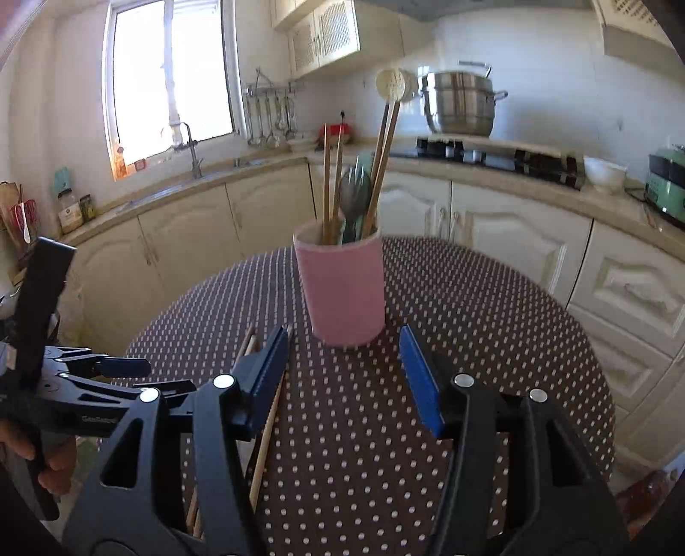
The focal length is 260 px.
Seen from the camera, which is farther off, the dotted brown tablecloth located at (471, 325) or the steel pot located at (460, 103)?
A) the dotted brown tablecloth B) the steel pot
B)
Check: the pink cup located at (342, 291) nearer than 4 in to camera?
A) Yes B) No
B)
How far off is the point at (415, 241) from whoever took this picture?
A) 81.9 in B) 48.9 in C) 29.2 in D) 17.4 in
D)
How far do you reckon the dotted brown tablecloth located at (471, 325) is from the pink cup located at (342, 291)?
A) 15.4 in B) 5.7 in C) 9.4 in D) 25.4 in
B)
